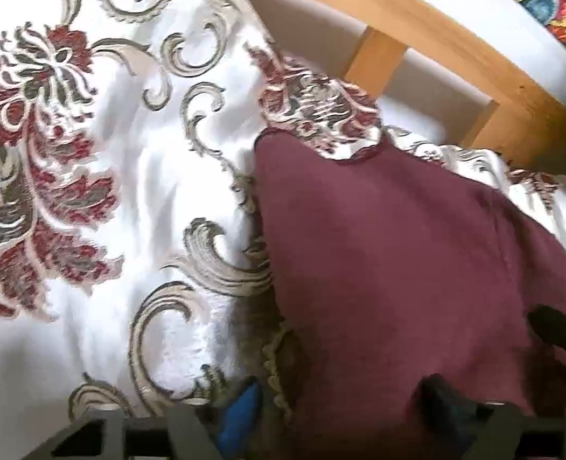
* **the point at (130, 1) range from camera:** 25 centimetres
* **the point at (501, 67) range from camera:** 40 centimetres
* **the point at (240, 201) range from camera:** 25 centimetres
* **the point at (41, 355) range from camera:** 14 centimetres
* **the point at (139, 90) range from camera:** 25 centimetres
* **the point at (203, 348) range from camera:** 17 centimetres
